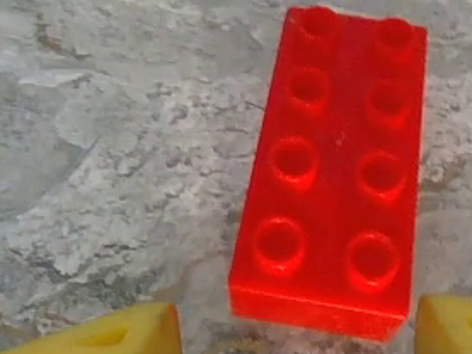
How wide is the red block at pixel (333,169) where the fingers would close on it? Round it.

3 cm.

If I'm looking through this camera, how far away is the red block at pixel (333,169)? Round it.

12 cm.

